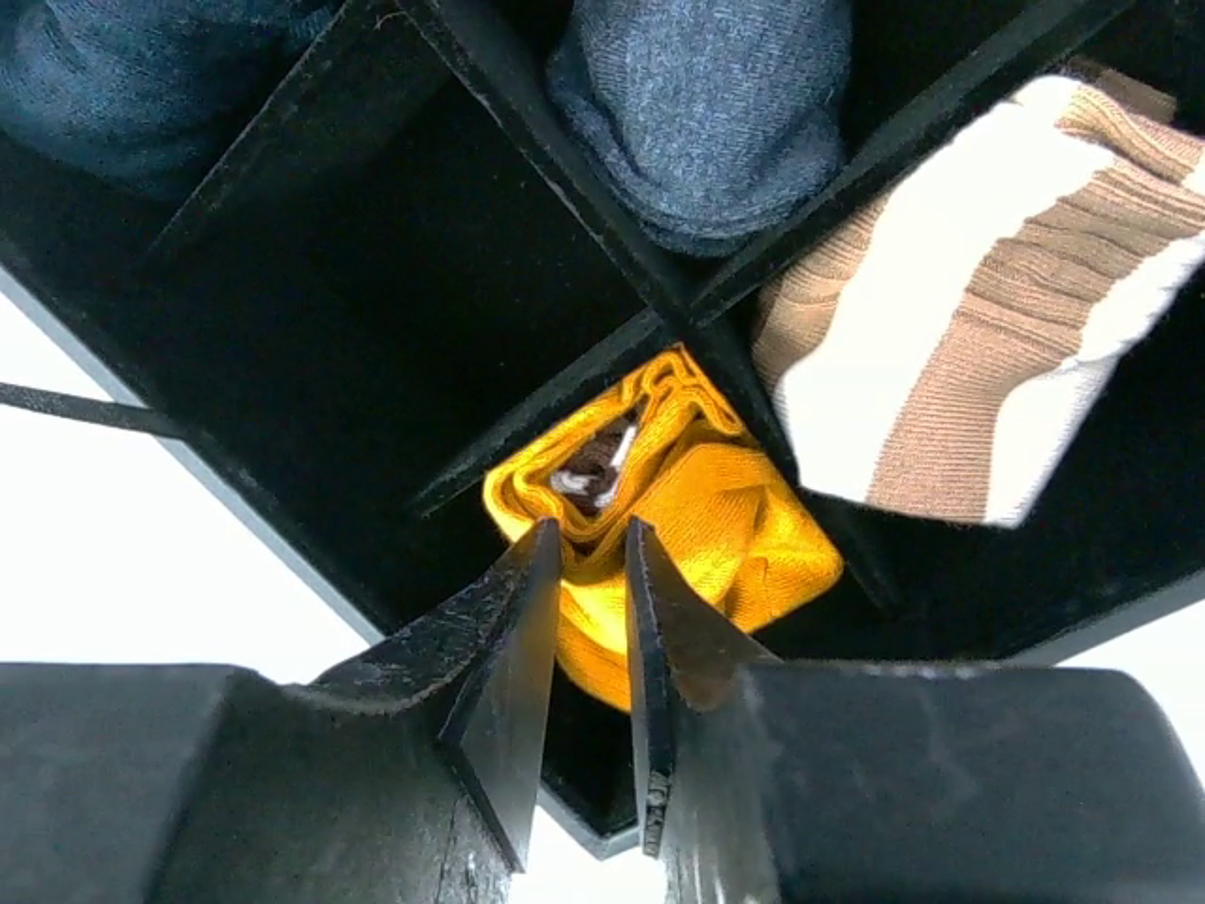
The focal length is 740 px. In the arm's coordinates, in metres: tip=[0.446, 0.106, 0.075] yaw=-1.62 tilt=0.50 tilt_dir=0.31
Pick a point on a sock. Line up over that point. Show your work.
Sock: pixel (938, 349)
Where the gripper would land: (603, 514)
Offset right in the picture: about 0.062 m
Offset up in the picture: about 0.039 m
Picture right, in the arm's axes = (cos(yaw), sin(yaw)) = (cos(-1.62), sin(-1.62)) = (-0.049, -0.999)
Picture up, in the arm's axes = (-sin(yaw), cos(yaw)) = (0.999, -0.049)
Move = offset right * picture right + offset up * picture up = 0.062 * (-0.049, -0.999) + 0.039 * (0.999, -0.049) = (0.036, -0.064) m
Goal = tip + move = (0.446, 0.106) + (0.036, -0.064) = (0.482, 0.042) m
Distance to move = sqrt(0.036^2 + (-0.064)^2) = 0.073 m
Lined up to begin with (within 0.02 m)? 0.073 >= 0.02, so no
